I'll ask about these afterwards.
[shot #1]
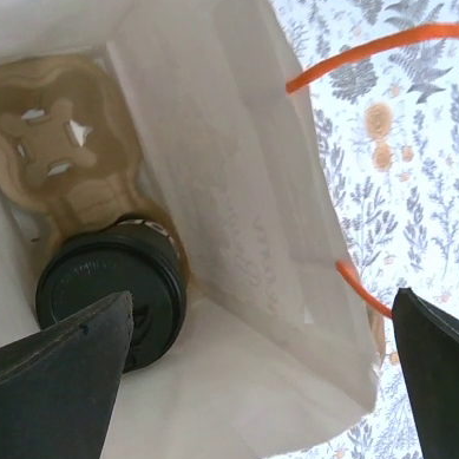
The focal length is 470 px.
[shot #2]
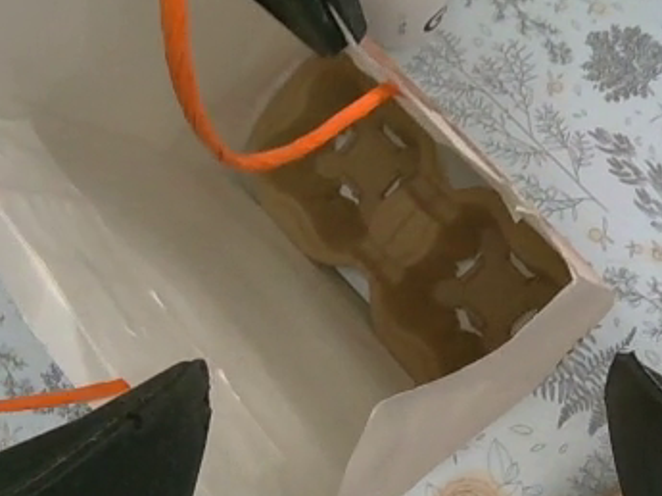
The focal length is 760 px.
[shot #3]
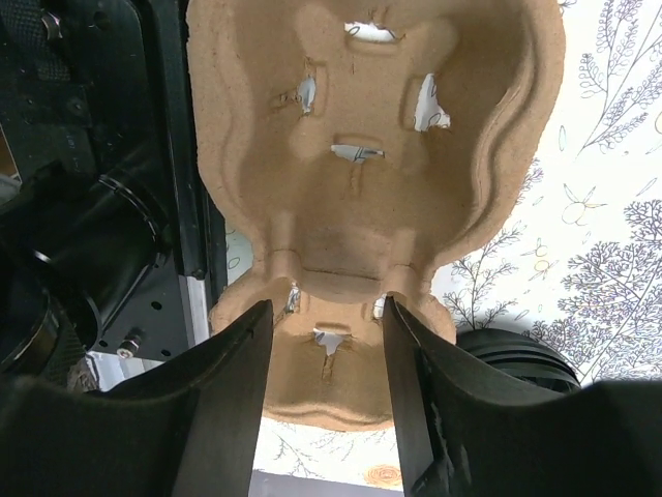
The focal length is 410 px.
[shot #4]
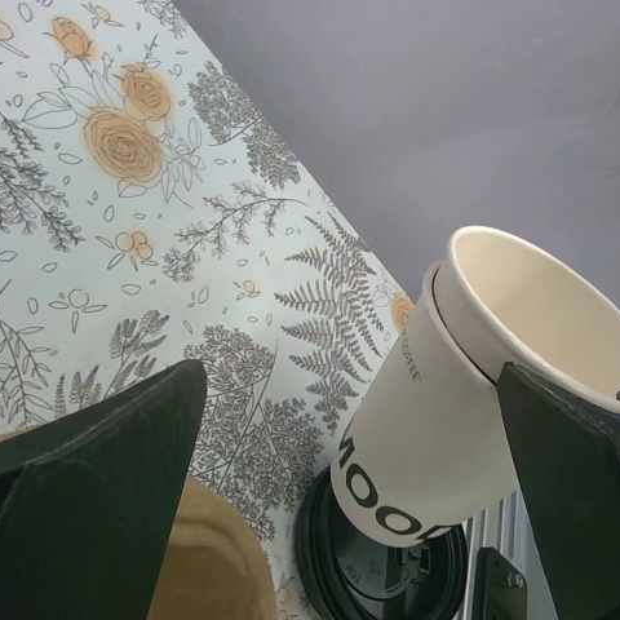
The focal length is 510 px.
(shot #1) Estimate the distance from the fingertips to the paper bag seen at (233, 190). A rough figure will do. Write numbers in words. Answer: thirteen centimetres
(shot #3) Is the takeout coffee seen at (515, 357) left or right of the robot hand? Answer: right
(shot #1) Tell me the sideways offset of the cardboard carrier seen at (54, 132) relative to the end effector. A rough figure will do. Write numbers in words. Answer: left by sixteen centimetres
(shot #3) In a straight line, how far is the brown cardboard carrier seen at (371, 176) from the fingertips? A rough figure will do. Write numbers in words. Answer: five centimetres
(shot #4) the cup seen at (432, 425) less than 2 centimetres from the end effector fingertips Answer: nope
